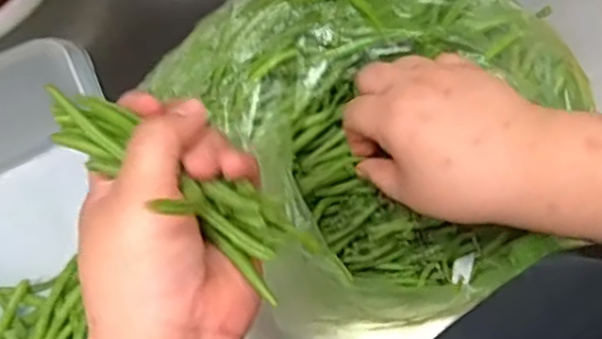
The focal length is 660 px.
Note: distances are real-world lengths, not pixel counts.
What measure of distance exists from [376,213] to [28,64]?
244 millimetres

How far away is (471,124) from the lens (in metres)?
0.32

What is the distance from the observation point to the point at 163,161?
0.29m

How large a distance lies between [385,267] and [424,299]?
0.118 feet

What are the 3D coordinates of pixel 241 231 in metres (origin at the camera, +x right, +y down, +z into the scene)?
(-0.025, 0.027, 0.305)

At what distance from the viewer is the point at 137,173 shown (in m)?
0.29

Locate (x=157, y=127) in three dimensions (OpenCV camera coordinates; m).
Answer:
(-0.059, -0.018, 0.289)

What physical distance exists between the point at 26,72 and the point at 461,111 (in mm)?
290

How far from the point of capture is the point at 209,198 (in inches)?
12.05

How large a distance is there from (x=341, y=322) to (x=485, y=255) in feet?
0.34

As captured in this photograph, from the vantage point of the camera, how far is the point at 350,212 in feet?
1.41

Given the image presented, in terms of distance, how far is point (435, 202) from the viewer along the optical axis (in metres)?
0.34

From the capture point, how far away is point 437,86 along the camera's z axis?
0.34 m

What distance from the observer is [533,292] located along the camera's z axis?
28.7 cm

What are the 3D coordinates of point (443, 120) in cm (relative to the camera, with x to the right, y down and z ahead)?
(7.3, -2.5, 32.6)

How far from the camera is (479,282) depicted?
0.42 m
